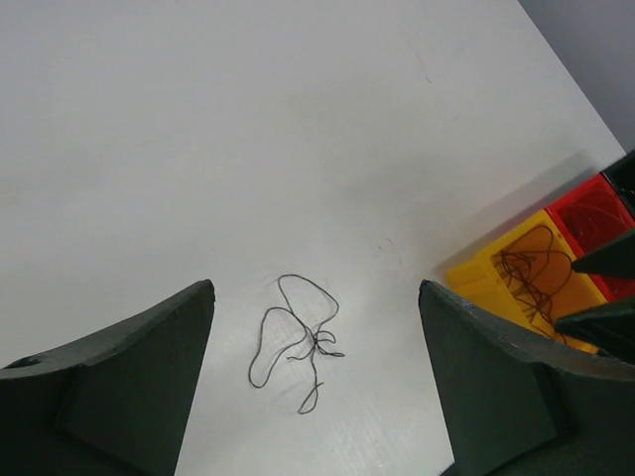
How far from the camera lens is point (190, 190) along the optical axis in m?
0.408

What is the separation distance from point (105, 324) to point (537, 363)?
365mm

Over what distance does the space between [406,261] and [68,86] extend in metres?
0.412

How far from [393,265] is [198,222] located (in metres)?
0.220

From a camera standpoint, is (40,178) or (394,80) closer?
(40,178)

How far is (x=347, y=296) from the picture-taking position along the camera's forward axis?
423 mm

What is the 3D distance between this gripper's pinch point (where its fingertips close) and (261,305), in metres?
0.254

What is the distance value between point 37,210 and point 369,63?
43.5 cm

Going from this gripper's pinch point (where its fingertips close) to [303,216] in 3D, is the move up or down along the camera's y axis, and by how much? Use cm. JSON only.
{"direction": "up", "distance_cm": 4.8}

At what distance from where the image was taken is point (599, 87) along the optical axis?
0.681 m

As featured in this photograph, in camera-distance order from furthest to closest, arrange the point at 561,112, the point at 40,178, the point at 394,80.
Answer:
the point at 561,112 → the point at 394,80 → the point at 40,178

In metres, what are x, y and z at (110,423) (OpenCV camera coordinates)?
(-0.041, 0.036, 0.076)

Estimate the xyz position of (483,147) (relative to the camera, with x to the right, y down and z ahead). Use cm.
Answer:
(23.2, -13.8, 54.9)

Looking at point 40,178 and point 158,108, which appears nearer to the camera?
point 40,178

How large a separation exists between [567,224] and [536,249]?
12.2cm

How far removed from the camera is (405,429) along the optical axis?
396mm

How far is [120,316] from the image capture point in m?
0.353

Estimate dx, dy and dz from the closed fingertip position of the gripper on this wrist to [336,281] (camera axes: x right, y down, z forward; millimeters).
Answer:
(20, 23, 275)

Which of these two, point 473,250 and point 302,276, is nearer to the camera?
point 302,276

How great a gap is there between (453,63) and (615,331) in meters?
0.450

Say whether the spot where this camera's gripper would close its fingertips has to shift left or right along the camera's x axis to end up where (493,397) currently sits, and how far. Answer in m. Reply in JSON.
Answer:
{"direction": "right", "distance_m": 0.040}

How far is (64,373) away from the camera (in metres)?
0.063

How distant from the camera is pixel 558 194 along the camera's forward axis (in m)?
0.563

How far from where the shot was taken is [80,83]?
16.08 inches

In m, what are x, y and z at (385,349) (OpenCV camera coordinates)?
(0.070, 0.113, 0.416)

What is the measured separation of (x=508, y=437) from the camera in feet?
0.260

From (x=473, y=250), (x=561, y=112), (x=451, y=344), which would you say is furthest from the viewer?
(x=561, y=112)
